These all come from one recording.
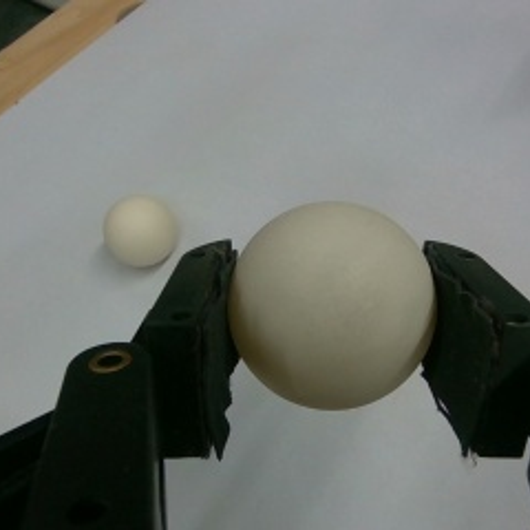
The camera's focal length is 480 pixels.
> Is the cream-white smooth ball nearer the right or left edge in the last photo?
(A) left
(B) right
A
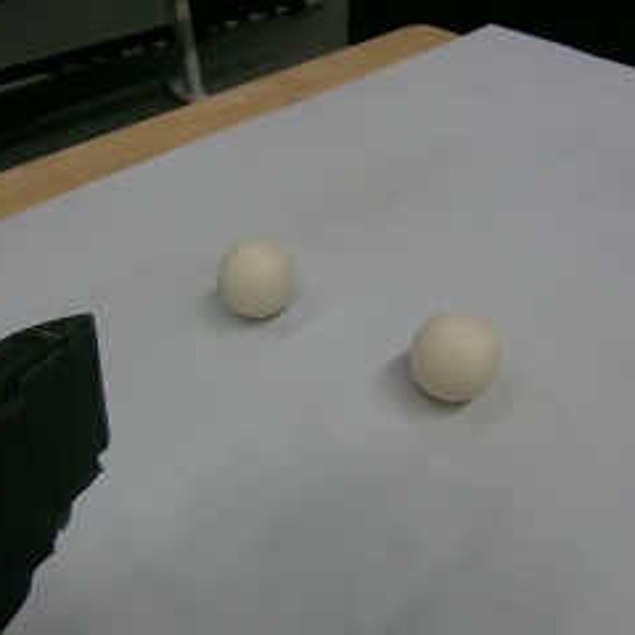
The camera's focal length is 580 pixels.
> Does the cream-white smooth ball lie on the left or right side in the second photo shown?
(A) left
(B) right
B
